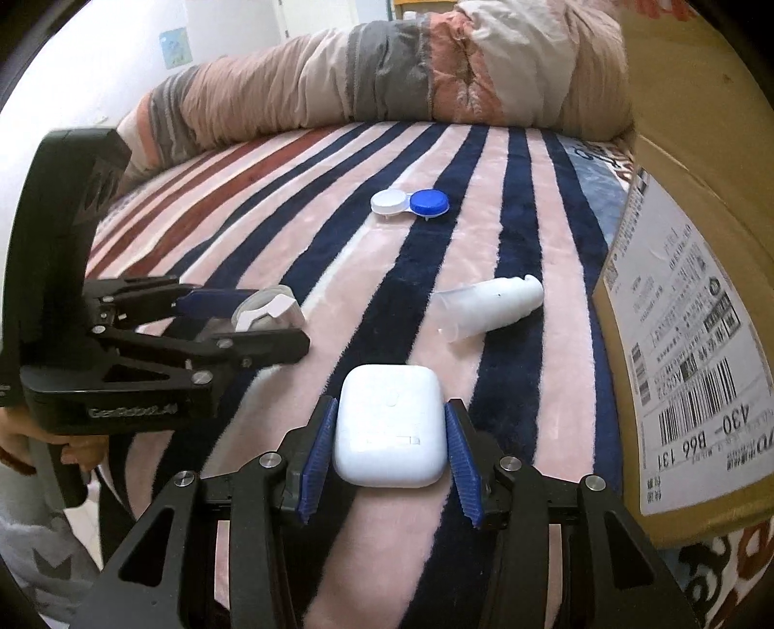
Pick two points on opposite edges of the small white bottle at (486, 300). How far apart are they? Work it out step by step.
Physical size ≈ 2.5 cm
Edges: (482, 281), (493, 330)
Size in pixels = sqrt((493 - 482)^2 + (330 - 281)^2) = 50 px
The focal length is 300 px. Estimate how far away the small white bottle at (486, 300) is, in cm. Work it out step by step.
Depth = focal length * physical size / size in pixels = 300 * 2.5 / 50 = 15.0 cm
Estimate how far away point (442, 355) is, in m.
0.14
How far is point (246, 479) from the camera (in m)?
0.07
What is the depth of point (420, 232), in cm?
21.1
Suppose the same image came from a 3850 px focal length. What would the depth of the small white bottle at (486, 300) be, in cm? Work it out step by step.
Depth = focal length * physical size / size in pixels = 3850 * 2.5 / 50 = 192.5 cm
